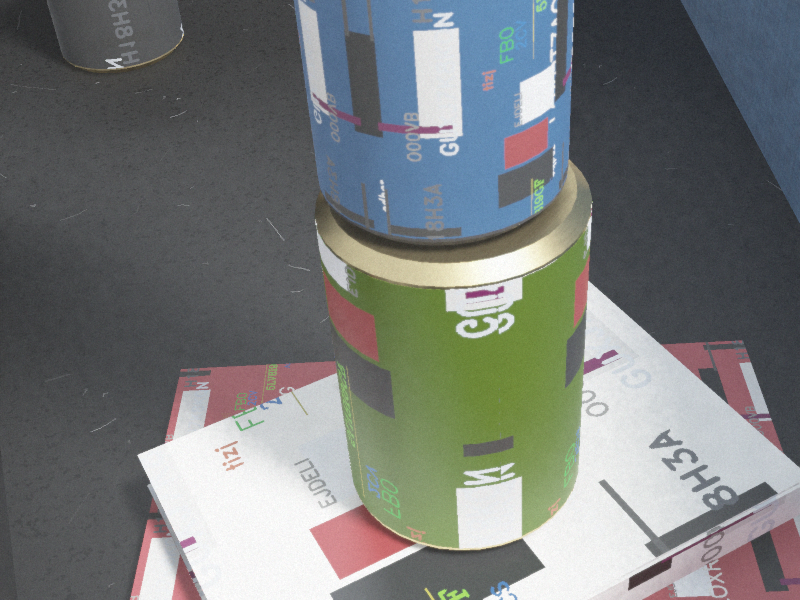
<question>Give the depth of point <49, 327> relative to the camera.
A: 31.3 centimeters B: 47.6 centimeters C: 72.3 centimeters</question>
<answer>B</answer>
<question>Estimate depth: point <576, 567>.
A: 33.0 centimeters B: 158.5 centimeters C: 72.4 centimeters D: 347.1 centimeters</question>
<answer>A</answer>
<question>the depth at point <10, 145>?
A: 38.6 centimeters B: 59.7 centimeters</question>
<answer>B</answer>
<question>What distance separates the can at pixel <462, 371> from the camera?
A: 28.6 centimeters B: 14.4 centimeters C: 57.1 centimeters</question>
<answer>A</answer>
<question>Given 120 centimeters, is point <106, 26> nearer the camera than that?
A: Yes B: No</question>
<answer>A</answer>
